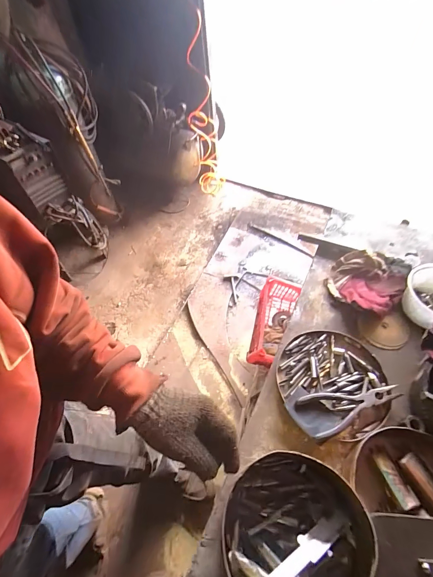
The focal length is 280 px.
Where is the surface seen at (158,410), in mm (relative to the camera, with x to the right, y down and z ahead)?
(-67, 141, 322)

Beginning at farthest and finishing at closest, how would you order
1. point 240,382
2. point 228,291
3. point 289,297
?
point 228,291 → point 240,382 → point 289,297

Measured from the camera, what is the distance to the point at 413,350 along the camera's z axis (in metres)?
0.55

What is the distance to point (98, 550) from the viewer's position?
2.824 ft

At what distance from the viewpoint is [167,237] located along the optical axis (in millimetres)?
1705

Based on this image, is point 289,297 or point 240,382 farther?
point 240,382

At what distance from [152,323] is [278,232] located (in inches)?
35.13

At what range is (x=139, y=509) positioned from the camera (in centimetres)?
107.2

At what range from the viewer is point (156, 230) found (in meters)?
1.72

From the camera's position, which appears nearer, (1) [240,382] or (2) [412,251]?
(2) [412,251]

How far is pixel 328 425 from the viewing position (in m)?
0.48

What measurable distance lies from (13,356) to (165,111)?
1.52 m

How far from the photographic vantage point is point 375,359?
537 mm

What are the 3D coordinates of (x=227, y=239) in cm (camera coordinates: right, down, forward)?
(6.8, -28.9, 164.6)

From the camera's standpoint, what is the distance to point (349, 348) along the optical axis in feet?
1.83

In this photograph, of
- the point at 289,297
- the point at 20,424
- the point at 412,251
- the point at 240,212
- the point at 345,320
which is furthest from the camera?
the point at 240,212

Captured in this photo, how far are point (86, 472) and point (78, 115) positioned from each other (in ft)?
4.87

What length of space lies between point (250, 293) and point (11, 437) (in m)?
1.26

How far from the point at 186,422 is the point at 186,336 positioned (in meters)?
1.05

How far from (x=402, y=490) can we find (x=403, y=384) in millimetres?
167

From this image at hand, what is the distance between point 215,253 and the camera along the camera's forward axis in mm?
1580

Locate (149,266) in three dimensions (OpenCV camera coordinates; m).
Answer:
(-0.394, -0.130, 1.639)

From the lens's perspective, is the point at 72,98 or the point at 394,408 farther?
the point at 72,98
